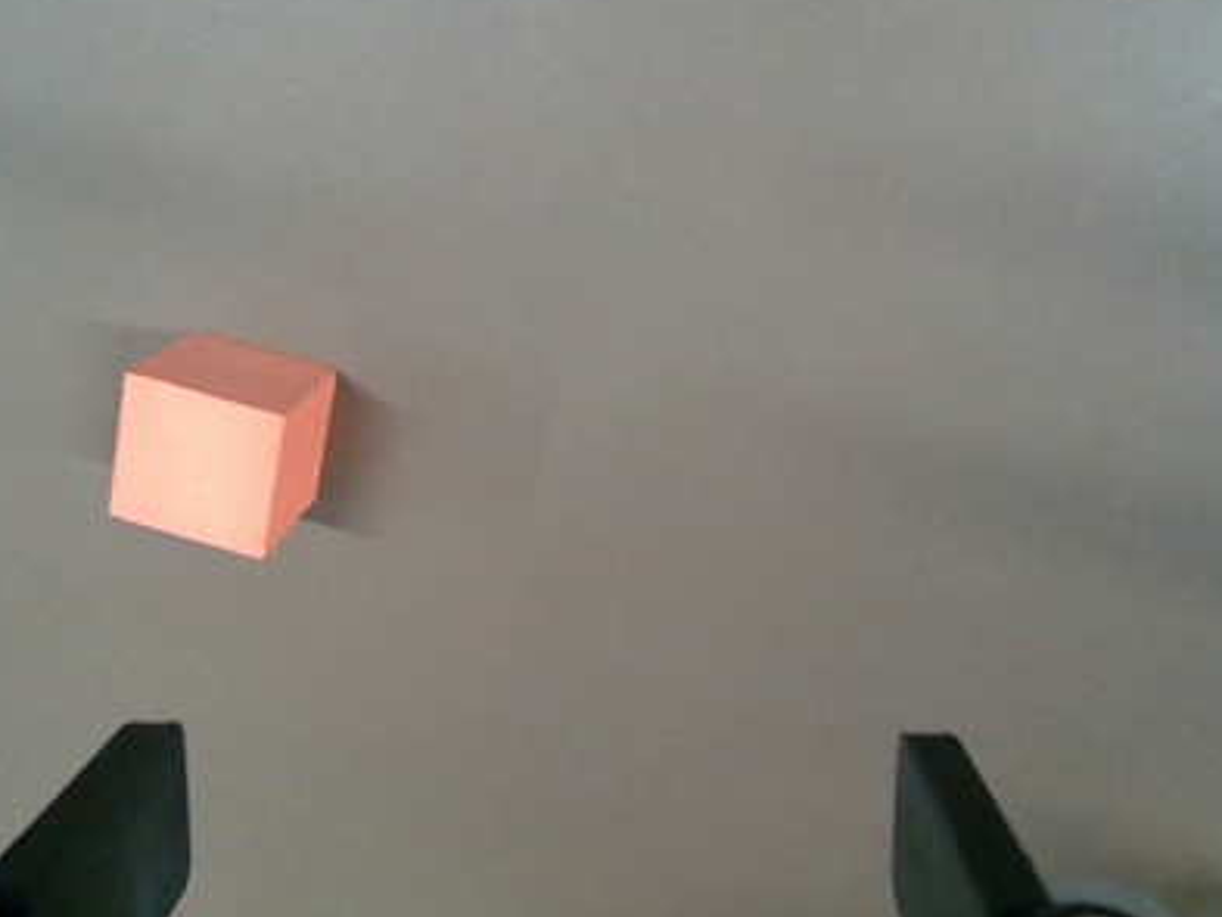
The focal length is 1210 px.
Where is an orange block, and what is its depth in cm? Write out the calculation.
Location: (219, 458)
Edges: (120, 428), (323, 460)
Size in pixels = sqrt((323 - 120)^2 + (460 - 428)^2) = 206 px
True size ≈ 7.8 cm
Depth = focal length * true size / size in pixels = 1210 * 7.8 / 206 = 45.8 cm
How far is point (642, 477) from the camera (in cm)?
49.4
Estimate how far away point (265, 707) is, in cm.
54.2
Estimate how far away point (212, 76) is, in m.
0.467
